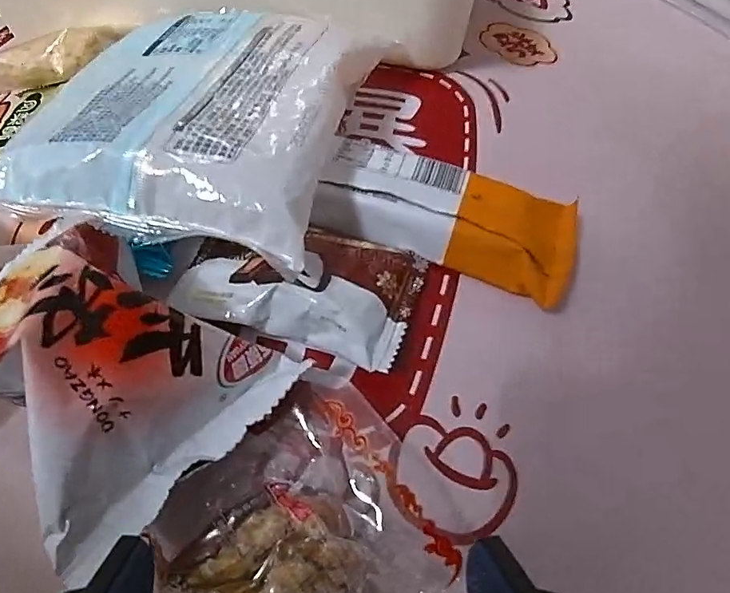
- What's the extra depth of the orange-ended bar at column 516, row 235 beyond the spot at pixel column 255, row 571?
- About 6.8 cm
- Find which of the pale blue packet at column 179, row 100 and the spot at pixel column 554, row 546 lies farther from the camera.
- The pale blue packet at column 179, row 100
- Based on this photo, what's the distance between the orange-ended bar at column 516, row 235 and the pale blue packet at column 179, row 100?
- About 12.8 cm
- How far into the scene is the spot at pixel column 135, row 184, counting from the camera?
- About 13.9 cm
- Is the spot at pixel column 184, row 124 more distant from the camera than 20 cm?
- No
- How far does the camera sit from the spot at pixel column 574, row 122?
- About 23.7 cm
